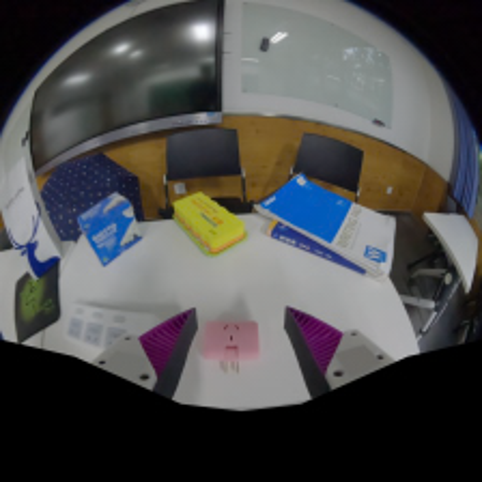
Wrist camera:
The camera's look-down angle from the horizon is 42°.
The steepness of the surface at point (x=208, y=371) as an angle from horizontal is 0°.
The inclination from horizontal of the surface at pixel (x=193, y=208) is 3°.
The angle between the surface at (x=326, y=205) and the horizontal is 4°.
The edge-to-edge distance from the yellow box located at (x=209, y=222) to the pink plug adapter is 12.6 centimetres.
